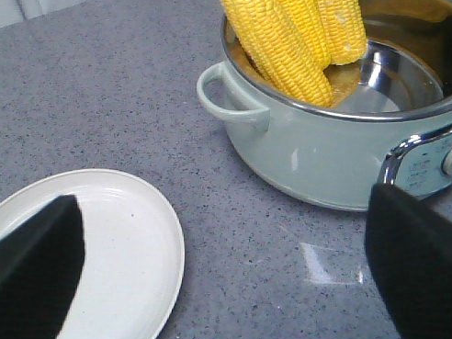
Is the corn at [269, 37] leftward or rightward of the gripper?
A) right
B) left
A
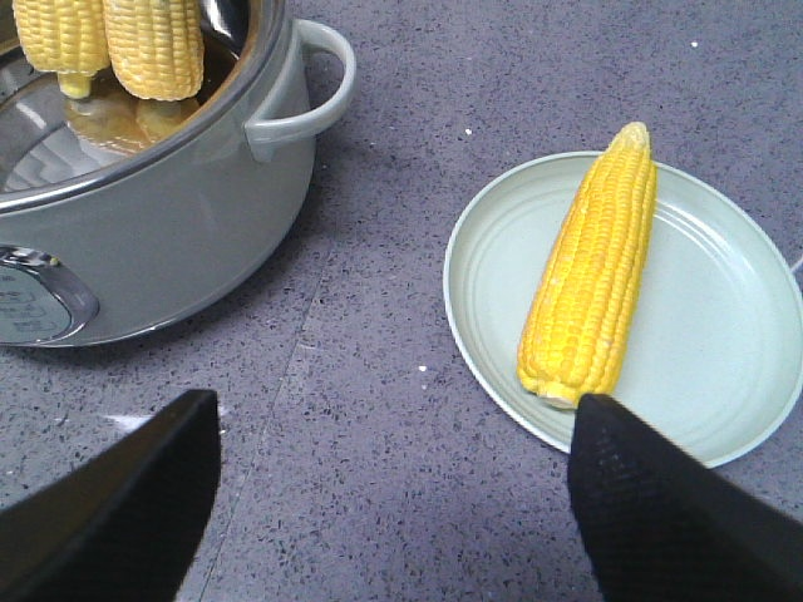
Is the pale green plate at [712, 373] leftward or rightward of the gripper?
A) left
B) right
B
